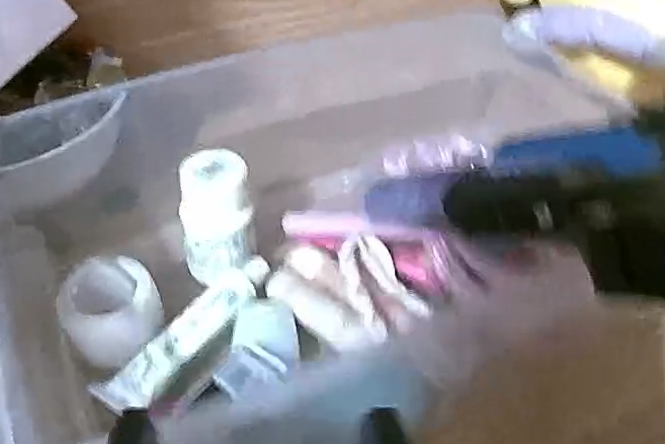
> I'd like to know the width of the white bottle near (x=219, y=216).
The width across the white bottle near (x=219, y=216) works out to 2.8 centimetres.
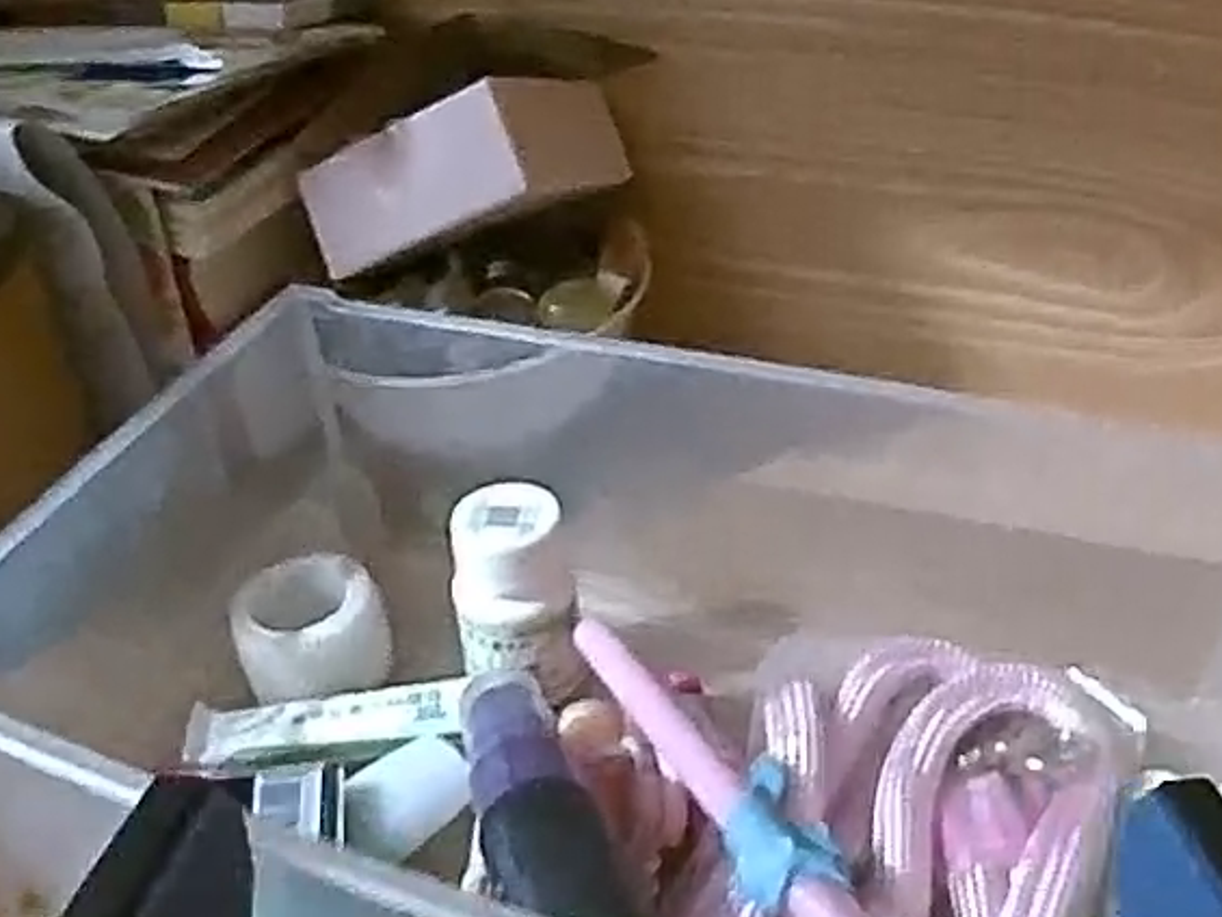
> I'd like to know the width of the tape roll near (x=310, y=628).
The width across the tape roll near (x=310, y=628) works out to 3.8 centimetres.
